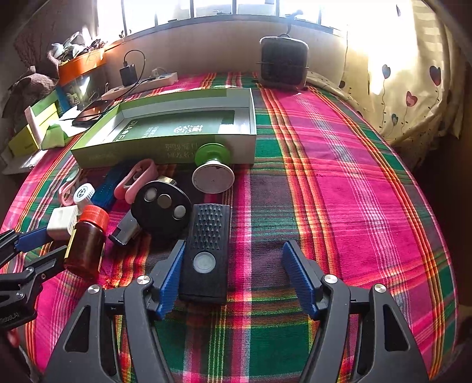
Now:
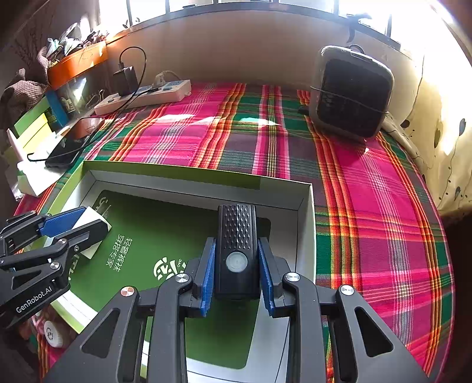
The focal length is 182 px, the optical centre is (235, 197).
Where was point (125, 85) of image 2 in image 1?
[129, 78]
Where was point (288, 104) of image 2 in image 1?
[245, 79]
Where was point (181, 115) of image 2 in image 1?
[175, 89]
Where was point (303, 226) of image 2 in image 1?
[249, 105]
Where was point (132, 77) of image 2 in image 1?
[134, 73]
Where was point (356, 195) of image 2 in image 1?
[286, 105]
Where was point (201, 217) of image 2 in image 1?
[197, 114]
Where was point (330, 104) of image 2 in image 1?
[268, 69]
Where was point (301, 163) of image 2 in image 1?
hidden
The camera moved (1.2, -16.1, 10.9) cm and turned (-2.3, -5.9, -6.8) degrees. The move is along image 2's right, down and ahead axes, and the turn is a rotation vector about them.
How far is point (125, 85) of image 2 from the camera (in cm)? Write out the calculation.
In image 1: (129, 78)
Lens distortion: too large to triangulate
Depth ≈ 29.6 cm
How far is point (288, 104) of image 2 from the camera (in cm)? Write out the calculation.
In image 1: (245, 79)
Lens distortion: too large to triangulate
Depth ≈ 29.0 cm
